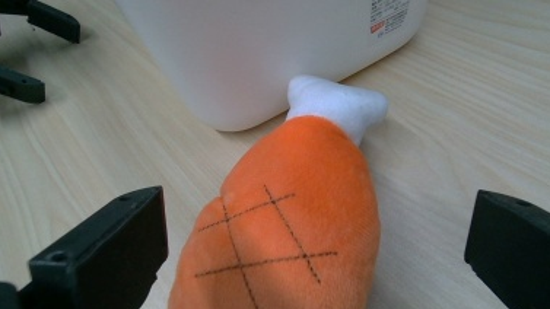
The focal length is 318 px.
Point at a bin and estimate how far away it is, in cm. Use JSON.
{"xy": [267, 58], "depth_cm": 15.9}
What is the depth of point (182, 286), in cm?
11.0
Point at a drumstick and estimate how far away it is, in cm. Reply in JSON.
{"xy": [289, 234], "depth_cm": 10.5}
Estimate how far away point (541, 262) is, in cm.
6.7
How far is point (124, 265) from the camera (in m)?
0.07
